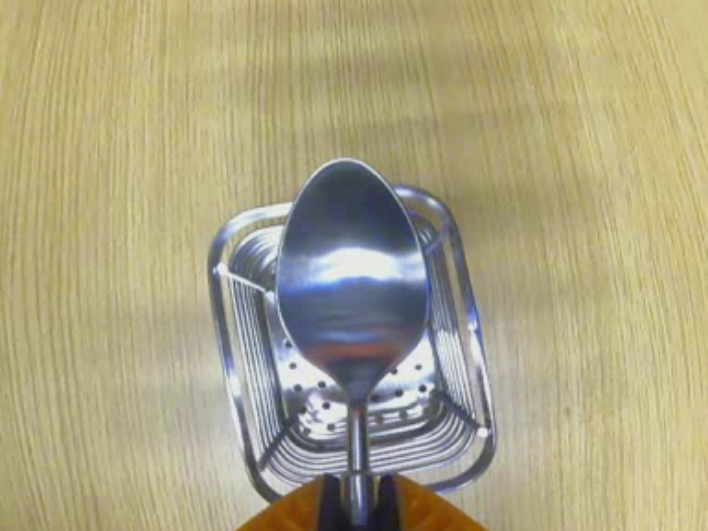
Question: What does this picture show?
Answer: A metal spoon is held by a gripper above a small metal basket on a wood-grain surface.

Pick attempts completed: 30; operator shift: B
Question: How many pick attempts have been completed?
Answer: 30 pick attempts have been completed.

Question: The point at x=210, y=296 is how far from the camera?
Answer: 28.0 cm

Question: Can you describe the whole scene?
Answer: A gripper with orange fingers holds a shiny metal spoon at the bottom of the view. Beneath the spoon is a silver basket with ridged sides and small holes in its base. The basket sits on a light wood-grain surface that is otherwise empty.

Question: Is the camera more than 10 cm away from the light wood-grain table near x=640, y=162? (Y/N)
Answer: Y

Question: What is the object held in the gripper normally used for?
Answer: Scooping, stirring or eating food.

